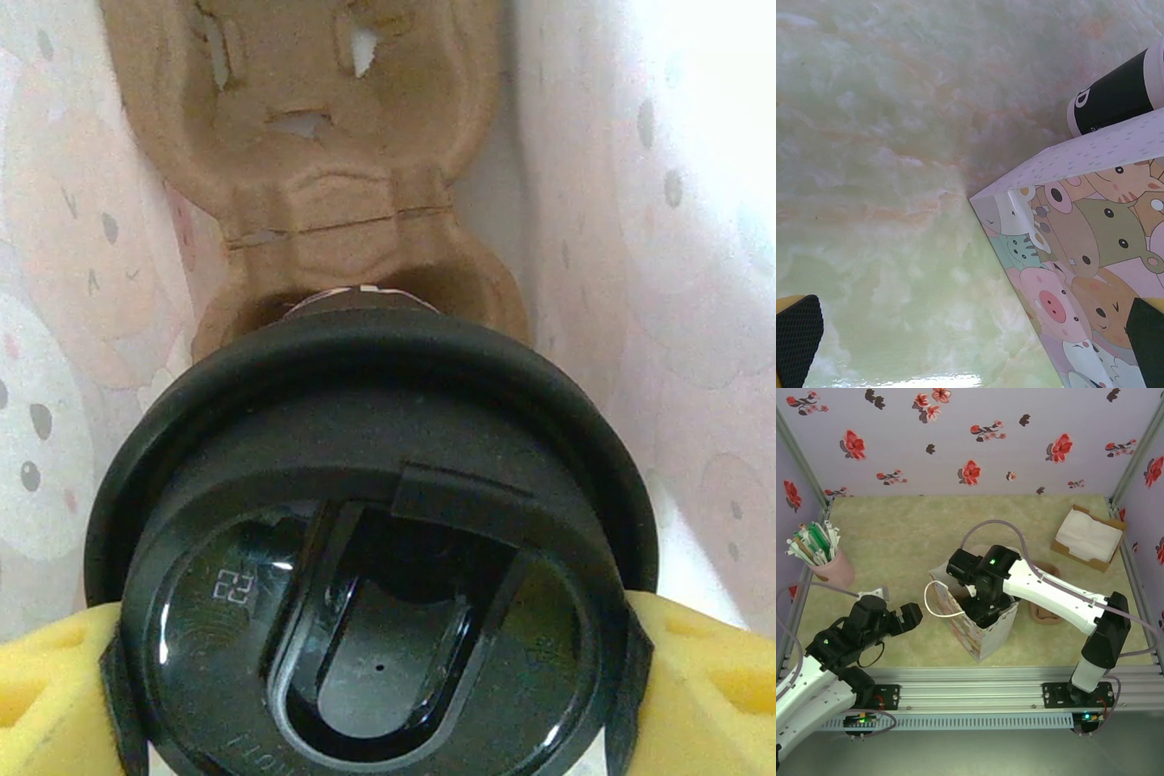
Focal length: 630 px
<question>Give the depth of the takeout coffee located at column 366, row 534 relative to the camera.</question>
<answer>78 mm</answer>
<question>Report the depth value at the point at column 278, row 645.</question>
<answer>81 mm</answer>
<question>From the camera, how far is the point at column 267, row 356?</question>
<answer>86 mm</answer>
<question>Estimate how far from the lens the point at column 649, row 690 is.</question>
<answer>78 mm</answer>
